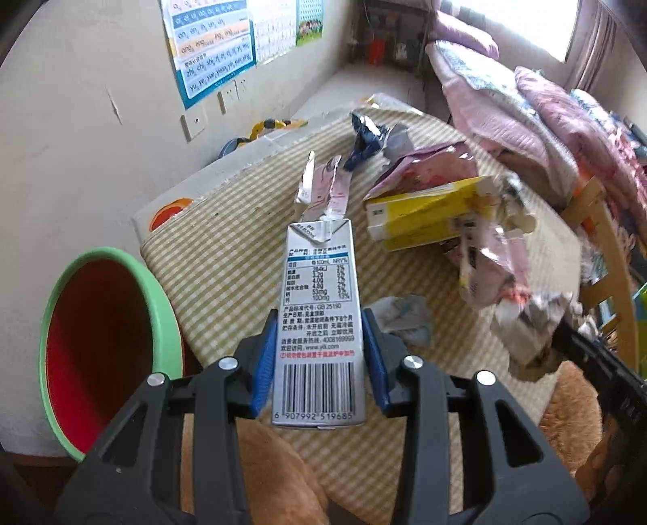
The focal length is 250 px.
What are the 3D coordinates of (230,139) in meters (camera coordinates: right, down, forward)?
(-0.325, -0.408, 0.779)

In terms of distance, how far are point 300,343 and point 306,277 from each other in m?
0.03

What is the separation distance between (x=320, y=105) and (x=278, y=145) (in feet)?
3.89

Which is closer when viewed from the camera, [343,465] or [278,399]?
[278,399]

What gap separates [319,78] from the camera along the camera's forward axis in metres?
1.34

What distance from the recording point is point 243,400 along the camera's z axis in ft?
0.21

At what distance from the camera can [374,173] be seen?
1.015 feet

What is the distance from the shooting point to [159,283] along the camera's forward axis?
208 millimetres

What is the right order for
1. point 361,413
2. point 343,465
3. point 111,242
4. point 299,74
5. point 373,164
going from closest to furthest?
1. point 361,413
2. point 343,465
3. point 373,164
4. point 111,242
5. point 299,74

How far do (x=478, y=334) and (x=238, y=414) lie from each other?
235 millimetres

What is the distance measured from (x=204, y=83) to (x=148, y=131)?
23.9cm

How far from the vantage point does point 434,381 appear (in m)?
0.07

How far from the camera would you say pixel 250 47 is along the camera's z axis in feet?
2.06

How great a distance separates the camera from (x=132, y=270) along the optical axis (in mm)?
190

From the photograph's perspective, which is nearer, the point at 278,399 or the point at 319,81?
the point at 278,399

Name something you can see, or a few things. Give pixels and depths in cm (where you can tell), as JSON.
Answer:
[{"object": "silver-grey printed milk carton", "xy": [318, 323], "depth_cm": 10.3}, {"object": "checked tabletop", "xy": [227, 259], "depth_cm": 23.8}, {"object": "green-rimmed red bin", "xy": [101, 347]}]

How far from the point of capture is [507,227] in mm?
278

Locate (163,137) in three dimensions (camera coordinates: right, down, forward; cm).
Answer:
(-40.2, -29.7, 48.9)
